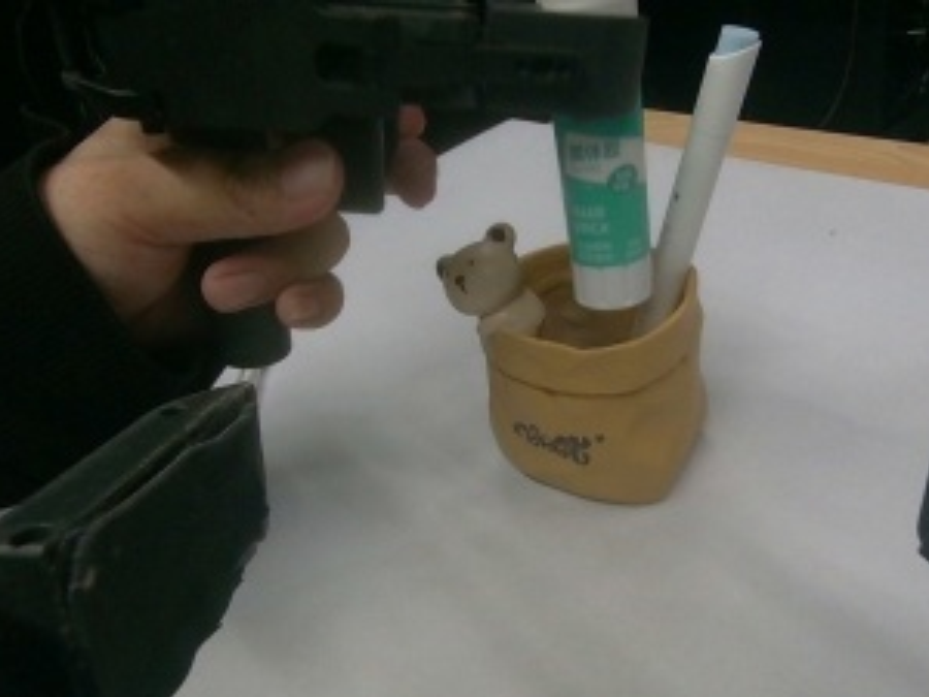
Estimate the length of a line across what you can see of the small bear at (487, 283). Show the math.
Real span ~ 2.9 cm
Opposite edges: (471, 241), (504, 325)
Apparent span = sqrt((504 - 471)**2 + (325 - 241)**2) = 90 px
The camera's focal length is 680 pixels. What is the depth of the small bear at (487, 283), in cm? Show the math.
Distance = focal length * real span / apparent span = 680 * 2.9 / 90 = 21.9 cm
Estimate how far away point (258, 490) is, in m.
0.085
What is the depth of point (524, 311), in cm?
22.6
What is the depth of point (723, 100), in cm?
19.0
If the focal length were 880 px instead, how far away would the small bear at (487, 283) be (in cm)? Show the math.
Distance = focal length * real span / apparent span = 880 * 2.9 / 90 = 28.4 cm
